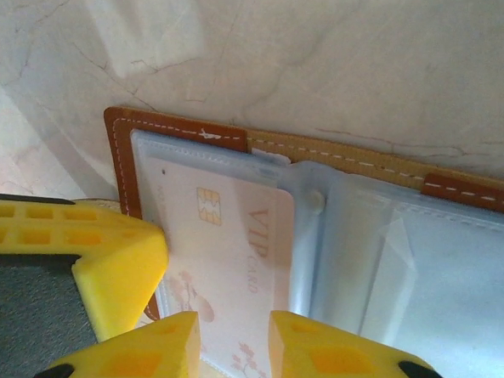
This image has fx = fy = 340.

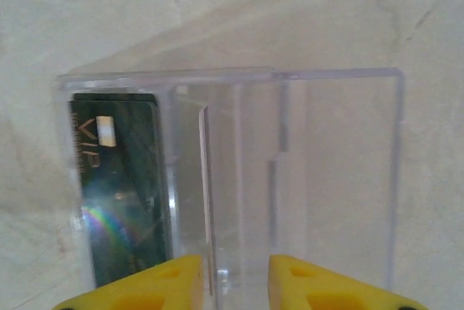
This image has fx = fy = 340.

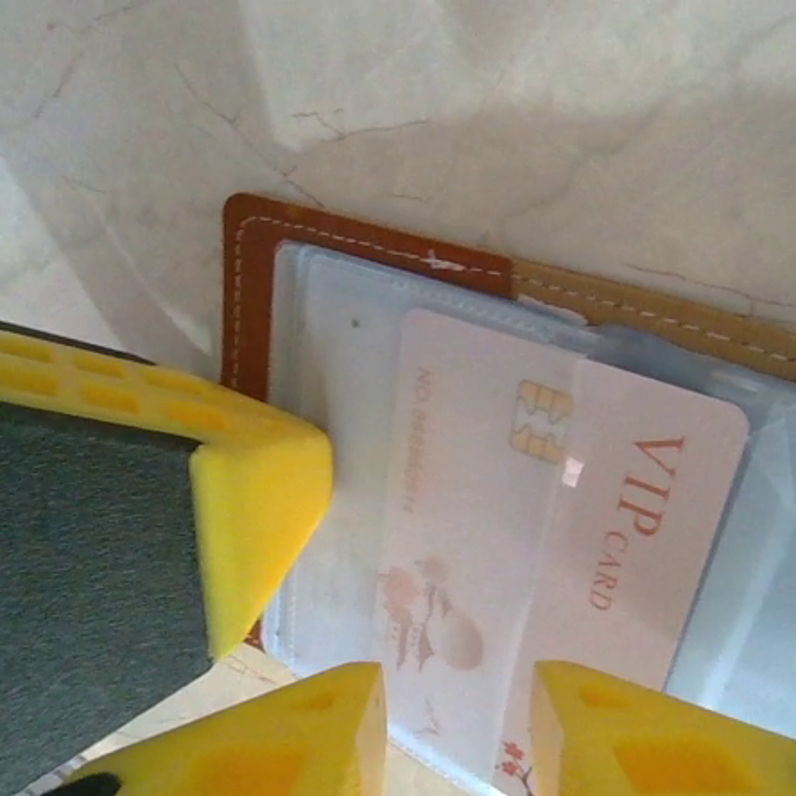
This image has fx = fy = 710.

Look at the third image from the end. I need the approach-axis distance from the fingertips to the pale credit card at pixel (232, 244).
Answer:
1.6 centimetres
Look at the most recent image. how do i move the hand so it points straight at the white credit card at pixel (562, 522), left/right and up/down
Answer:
right by 1.7 centimetres, up by 1.1 centimetres
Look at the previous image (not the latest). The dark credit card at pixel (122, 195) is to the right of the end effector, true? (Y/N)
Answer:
N
